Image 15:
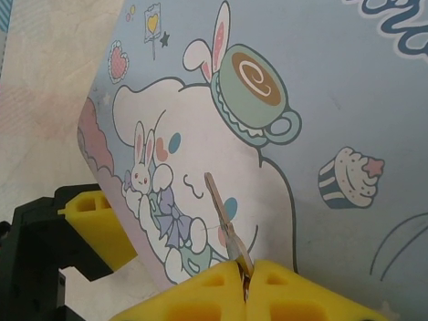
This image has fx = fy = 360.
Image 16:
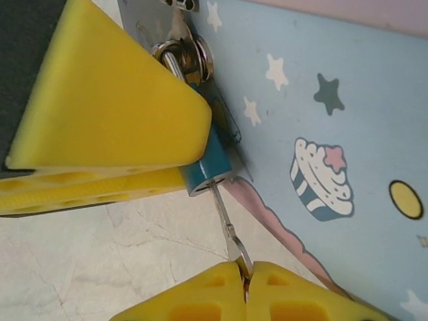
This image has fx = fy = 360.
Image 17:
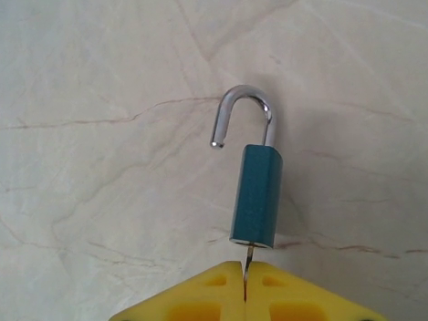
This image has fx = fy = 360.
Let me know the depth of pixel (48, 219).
15.3 cm
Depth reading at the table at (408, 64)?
10.1 cm
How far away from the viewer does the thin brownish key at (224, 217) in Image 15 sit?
10.4 cm
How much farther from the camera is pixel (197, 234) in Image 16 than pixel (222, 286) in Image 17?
15.3 cm
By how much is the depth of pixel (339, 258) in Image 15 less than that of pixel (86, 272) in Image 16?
19.7 cm
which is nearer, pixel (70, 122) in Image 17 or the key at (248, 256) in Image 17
the key at (248, 256) in Image 17
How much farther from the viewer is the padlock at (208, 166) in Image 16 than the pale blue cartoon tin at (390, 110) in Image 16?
4.1 cm
